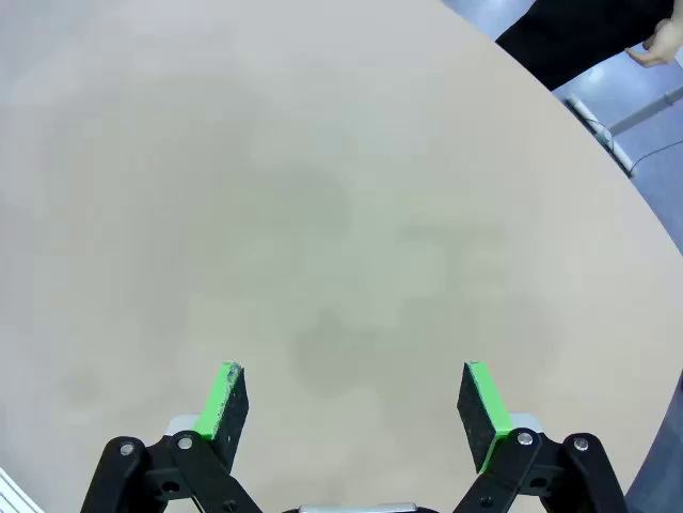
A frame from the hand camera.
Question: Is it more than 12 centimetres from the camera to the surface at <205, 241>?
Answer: Yep

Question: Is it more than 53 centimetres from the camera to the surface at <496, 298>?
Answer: Nope

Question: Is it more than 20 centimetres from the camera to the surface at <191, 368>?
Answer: Yep

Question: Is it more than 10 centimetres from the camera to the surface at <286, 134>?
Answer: Yep

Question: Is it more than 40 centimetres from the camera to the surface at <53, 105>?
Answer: Nope

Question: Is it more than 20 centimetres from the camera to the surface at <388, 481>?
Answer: Yep

